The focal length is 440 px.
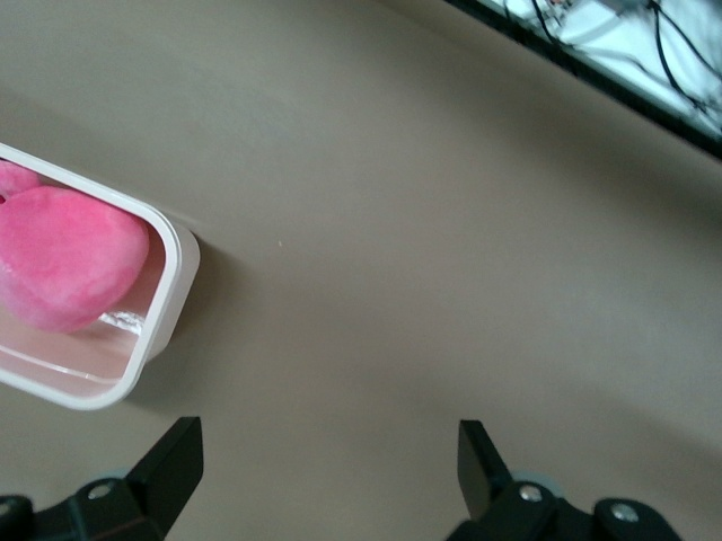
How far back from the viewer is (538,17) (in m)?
0.567

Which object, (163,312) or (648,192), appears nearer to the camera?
(163,312)

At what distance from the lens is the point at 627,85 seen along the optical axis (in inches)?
22.60

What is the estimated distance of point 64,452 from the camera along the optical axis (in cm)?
62.1

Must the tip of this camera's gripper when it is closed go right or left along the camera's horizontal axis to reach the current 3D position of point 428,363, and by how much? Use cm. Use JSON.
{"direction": "right", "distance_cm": 10.0}

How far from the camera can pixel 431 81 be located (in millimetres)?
582

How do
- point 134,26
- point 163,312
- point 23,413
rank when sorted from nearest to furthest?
point 163,312 < point 134,26 < point 23,413

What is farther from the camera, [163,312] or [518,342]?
[518,342]

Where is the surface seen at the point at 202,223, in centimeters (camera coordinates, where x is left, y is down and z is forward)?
(22.1, -6.6, 59.5)

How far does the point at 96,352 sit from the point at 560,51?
72.7 cm

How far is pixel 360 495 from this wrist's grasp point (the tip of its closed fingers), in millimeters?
528

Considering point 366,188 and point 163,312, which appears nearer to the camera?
point 163,312

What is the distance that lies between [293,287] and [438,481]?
345 millimetres

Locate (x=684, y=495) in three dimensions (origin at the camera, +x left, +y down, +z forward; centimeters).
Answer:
(-45.9, 32.0, 62.1)

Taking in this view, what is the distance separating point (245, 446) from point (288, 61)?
0.538 m

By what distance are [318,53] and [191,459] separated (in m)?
0.563

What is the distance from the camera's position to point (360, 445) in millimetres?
618

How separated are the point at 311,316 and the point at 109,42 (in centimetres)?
45.8

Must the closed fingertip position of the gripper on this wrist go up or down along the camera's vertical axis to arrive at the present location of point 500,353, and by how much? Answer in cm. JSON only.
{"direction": "down", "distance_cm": 5.3}

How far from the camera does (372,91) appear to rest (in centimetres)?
58.4

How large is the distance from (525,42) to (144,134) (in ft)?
1.725

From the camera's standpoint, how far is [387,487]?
622 millimetres

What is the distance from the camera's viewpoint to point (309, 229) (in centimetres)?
59.6

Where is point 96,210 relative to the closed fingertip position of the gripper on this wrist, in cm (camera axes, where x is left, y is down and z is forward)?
(28.5, -12.8, 31.5)

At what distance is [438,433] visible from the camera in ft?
2.020

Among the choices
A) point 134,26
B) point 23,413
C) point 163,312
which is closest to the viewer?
point 163,312

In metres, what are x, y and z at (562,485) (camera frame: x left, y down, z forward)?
(-0.285, 0.306, 0.620)
